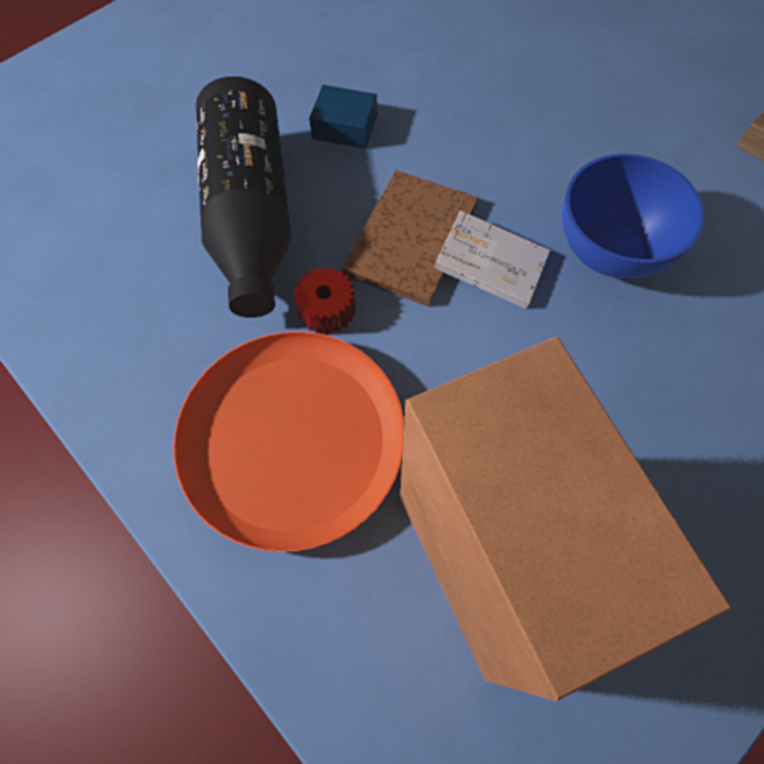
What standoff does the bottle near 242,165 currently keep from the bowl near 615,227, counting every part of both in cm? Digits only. 19
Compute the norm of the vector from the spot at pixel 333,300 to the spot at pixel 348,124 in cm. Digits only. 16
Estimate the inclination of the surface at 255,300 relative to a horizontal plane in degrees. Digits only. 89
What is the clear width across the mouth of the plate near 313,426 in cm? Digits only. 14
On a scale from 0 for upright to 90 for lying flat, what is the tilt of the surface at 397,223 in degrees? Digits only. 90
